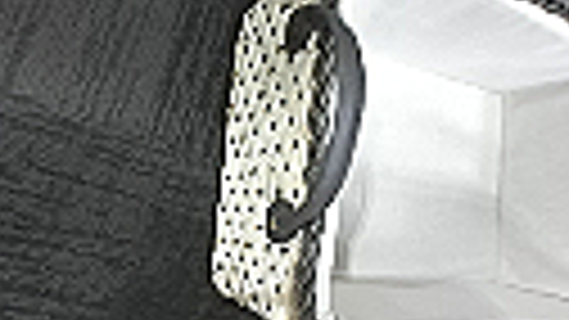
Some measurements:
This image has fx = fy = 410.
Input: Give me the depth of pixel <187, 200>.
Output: 374 mm
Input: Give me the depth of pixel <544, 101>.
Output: 490 mm
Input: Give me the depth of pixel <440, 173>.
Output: 493 mm
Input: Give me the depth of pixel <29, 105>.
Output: 329 mm
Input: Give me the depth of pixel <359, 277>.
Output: 430 mm
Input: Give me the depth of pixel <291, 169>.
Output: 267 mm
